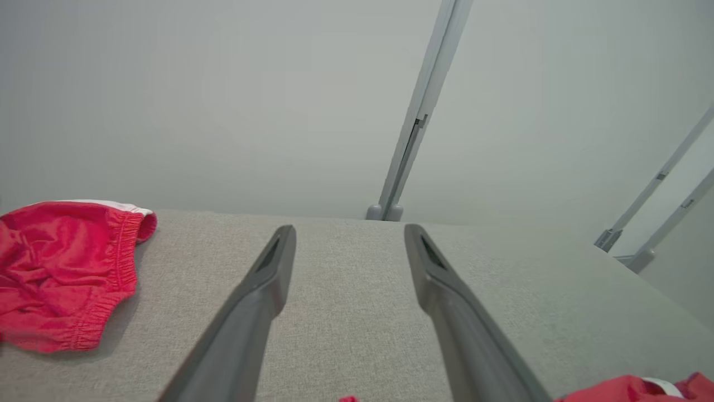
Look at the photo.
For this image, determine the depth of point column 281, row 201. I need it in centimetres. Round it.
69 centimetres
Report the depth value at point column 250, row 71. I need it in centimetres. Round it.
52 centimetres
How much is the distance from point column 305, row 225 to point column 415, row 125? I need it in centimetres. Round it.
41 centimetres
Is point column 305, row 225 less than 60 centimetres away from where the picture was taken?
Yes
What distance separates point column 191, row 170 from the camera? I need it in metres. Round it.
0.59 metres
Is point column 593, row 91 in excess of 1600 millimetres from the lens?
No
